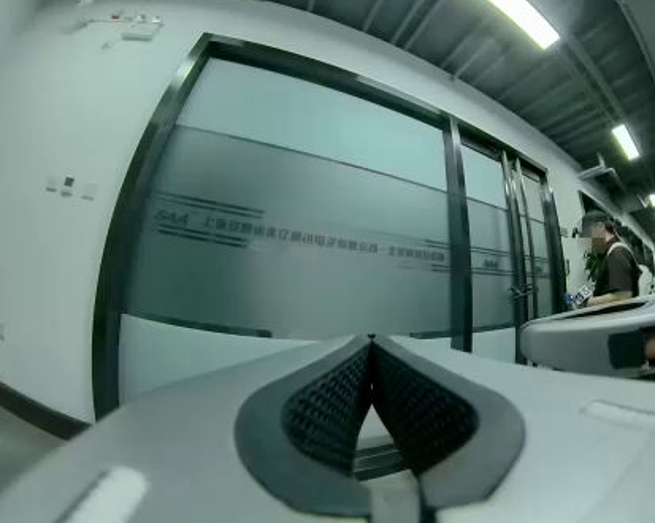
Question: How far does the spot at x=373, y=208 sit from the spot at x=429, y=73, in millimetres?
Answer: 1575 millimetres

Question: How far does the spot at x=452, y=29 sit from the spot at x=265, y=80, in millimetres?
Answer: 1755 millimetres

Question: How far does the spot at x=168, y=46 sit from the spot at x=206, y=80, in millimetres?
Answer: 406 millimetres

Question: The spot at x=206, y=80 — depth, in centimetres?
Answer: 119.7 centimetres

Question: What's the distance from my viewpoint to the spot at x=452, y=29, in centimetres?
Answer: 132.3 centimetres

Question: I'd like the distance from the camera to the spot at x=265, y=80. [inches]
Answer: 51.2 inches

